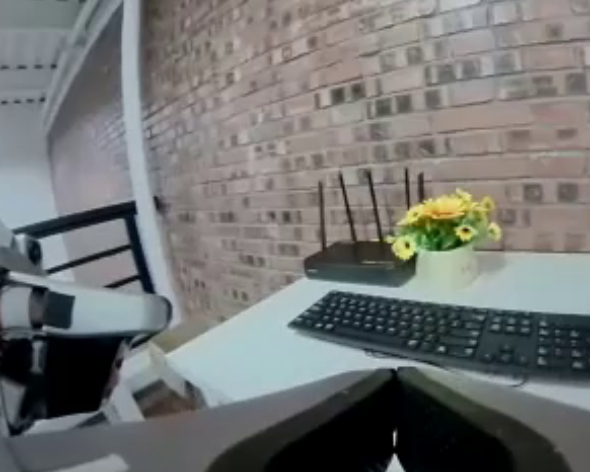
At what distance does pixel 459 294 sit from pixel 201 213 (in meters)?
1.30

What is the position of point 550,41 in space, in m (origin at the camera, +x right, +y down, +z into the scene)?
(0.513, -0.428, 0.423)

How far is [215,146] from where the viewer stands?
1.32 metres

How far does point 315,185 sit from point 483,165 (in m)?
0.53

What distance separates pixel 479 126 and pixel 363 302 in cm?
49.0

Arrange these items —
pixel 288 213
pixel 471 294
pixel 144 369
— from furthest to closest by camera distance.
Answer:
pixel 144 369
pixel 288 213
pixel 471 294

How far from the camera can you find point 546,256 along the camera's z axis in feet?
1.74

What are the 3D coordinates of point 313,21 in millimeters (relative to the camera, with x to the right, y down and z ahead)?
(20, -662, 838)

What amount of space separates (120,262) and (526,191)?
2002 mm

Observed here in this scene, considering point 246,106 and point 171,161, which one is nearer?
point 246,106

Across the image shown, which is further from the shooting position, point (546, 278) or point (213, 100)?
point (213, 100)

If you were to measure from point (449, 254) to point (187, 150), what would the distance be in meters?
1.35

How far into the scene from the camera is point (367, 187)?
84.7cm

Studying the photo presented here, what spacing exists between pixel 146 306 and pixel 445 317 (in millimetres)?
362

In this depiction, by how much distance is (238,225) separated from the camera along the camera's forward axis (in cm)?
133.3

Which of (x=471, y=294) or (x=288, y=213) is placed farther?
(x=288, y=213)

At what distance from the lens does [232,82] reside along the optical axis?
3.798 ft

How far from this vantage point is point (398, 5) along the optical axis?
2.108ft

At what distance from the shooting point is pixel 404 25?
648 mm

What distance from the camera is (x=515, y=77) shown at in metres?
0.50

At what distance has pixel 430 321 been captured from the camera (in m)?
0.38

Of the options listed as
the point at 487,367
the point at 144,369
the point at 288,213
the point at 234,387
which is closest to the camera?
the point at 487,367

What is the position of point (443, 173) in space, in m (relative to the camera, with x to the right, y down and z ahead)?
(0.360, -0.158, 0.682)
